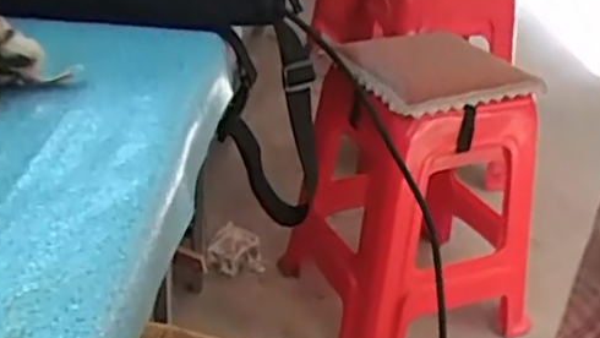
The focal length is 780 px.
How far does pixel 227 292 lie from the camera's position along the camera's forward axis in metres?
1.540

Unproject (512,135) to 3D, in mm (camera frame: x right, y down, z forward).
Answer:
(361, -57, 1333)

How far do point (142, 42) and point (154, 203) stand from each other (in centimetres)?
22.7

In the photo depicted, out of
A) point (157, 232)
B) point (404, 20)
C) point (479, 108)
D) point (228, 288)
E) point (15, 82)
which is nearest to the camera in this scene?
point (157, 232)

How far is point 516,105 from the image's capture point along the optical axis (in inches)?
51.71

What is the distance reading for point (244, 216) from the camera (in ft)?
5.406

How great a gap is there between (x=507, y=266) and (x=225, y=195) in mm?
585

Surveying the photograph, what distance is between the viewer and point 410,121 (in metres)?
1.223

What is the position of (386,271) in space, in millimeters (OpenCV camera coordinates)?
(148, 176, 1344)

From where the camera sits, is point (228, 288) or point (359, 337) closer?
point (359, 337)

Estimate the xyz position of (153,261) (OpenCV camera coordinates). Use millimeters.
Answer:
(-66, 42, 349)

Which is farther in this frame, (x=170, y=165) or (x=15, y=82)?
(x=15, y=82)

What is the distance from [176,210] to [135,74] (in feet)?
0.499

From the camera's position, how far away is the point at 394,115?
1.215 meters

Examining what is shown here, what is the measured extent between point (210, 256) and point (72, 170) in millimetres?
1244

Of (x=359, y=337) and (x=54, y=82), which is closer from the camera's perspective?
(x=54, y=82)

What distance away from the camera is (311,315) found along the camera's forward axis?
1500 mm

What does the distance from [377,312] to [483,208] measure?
0.458 meters

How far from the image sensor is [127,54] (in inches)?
21.42

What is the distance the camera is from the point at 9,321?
0.904 feet

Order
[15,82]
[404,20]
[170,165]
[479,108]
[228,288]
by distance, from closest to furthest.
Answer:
[170,165]
[15,82]
[479,108]
[228,288]
[404,20]

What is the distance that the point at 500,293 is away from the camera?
4.664ft

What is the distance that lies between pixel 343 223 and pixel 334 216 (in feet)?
0.089
